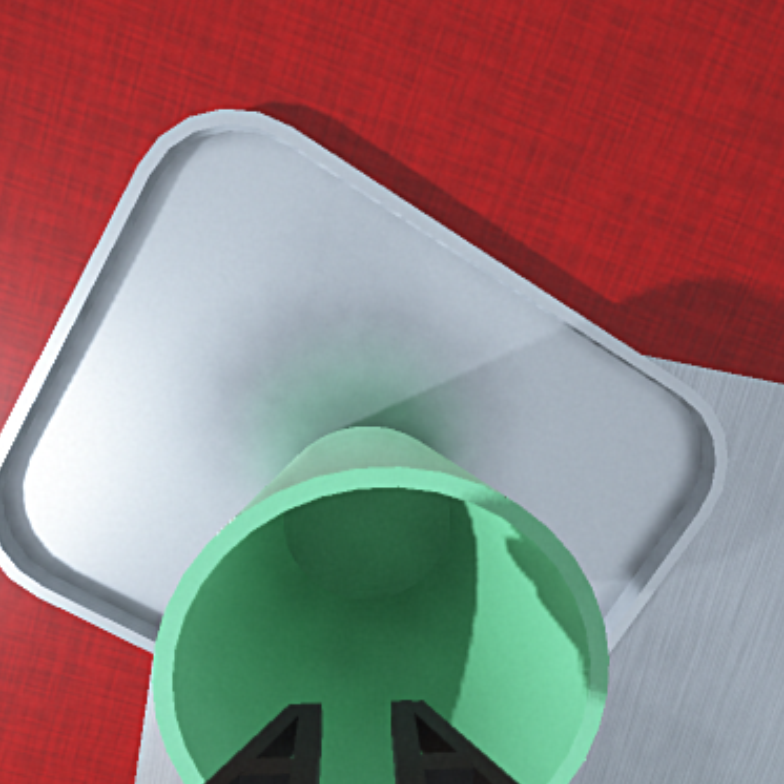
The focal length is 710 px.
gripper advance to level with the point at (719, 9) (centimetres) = 9
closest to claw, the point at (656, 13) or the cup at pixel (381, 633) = cup at pixel (381, 633)
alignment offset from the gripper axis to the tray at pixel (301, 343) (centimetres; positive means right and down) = [-1, -5]
